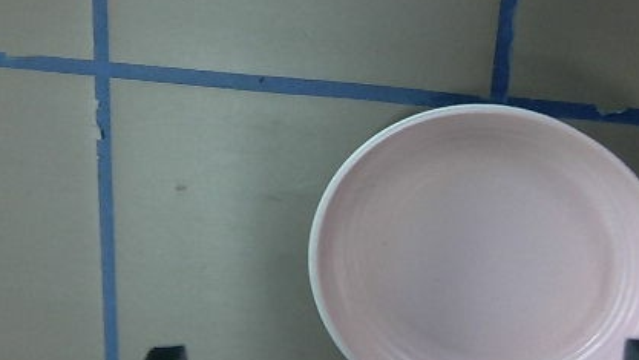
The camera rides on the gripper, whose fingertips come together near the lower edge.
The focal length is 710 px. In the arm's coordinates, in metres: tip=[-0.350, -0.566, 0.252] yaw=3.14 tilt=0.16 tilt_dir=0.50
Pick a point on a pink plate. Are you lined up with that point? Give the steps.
Pink plate: at (489, 253)
Where the gripper would land: (432, 124)
Gap right in the picture ≈ 0.034 m
Gap up in the picture ≈ -0.087 m
Picture right, in the arm's axes = (cos(yaw), sin(yaw)) = (cos(3.14), sin(3.14)) = (-1.000, 0.002)
Picture up, in the arm's axes = (-sin(yaw), cos(yaw)) = (-0.002, -1.000)
Move = gap right * picture right + gap up * picture up = 0.034 * (-1.000, 0.002) + (-0.087) * (-0.002, -1.000) = (-0.034, 0.087) m
Target = tip + move = (-0.350, -0.566) + (-0.034, 0.087) = (-0.384, -0.479) m
Length of the move = sqrt((-0.034)^2 + 0.087^2) = 0.093 m
Lined up (within 0.02 m)? 0.093 >= 0.02, so no
